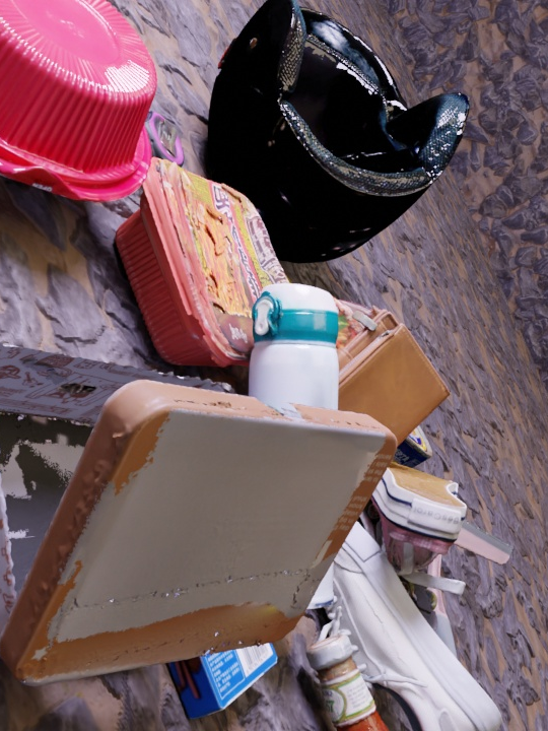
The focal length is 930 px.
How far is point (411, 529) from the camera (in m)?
0.772
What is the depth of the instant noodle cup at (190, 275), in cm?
73.5
